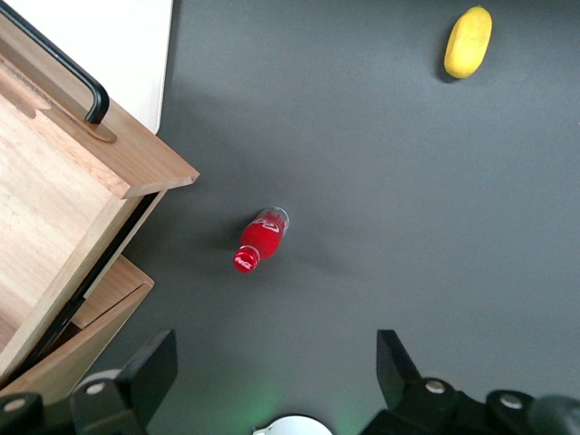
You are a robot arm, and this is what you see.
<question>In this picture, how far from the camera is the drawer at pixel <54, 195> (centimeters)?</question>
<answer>38.7cm</answer>
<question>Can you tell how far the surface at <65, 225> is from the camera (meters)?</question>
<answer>0.395m</answer>
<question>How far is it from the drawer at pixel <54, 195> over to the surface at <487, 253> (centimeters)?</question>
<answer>61.8cm</answer>
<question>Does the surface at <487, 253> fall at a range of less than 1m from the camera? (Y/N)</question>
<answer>Y</answer>
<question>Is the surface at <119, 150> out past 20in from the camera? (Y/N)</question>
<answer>N</answer>
